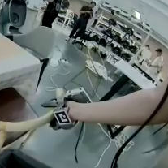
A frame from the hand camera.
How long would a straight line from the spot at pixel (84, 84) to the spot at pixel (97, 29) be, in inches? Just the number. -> 125.6
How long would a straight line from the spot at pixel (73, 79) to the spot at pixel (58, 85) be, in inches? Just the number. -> 18.5
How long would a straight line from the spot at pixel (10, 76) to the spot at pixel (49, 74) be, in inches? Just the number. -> 57.5
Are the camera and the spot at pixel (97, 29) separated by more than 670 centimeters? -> No
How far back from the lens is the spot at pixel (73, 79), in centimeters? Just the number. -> 232.3
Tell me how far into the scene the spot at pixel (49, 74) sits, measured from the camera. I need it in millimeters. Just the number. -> 2009
